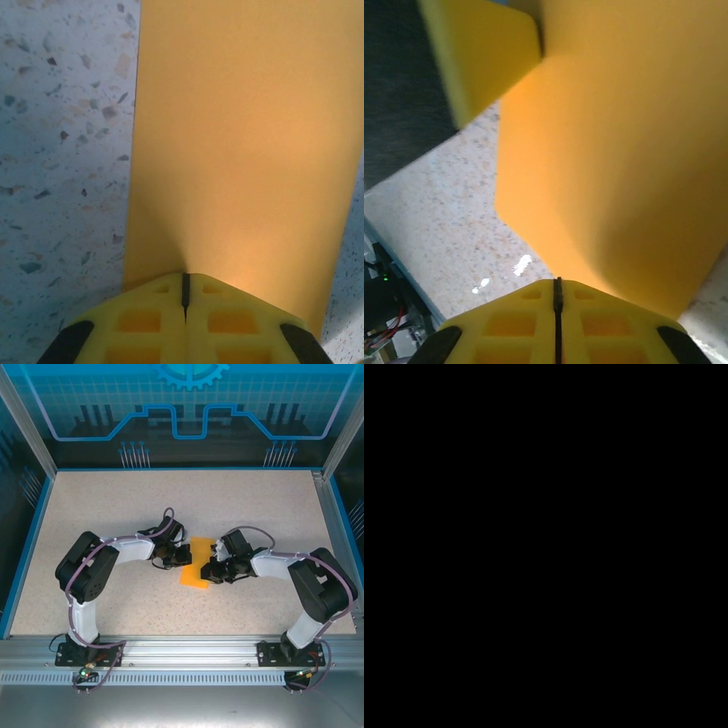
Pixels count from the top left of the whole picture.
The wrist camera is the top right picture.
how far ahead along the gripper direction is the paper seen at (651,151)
About 0.9 centimeters
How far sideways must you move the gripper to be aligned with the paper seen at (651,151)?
Right: 2.6 centimeters
